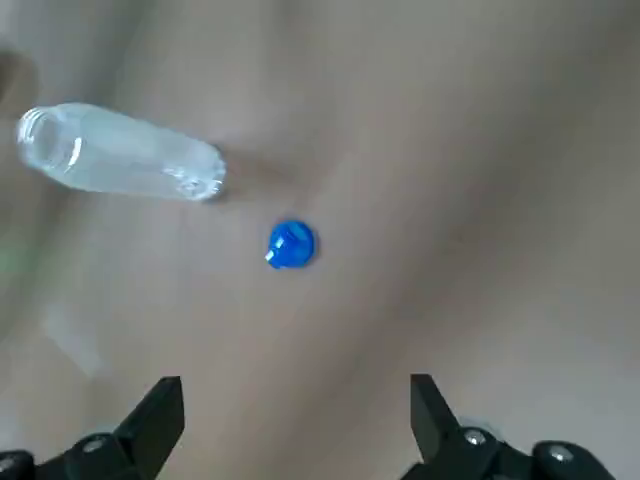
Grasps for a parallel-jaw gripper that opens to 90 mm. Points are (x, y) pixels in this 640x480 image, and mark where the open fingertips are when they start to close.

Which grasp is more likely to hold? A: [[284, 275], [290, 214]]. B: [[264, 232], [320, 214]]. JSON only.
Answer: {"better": "A", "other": "slips"}

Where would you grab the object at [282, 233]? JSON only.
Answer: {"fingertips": [[288, 214], [291, 274]]}

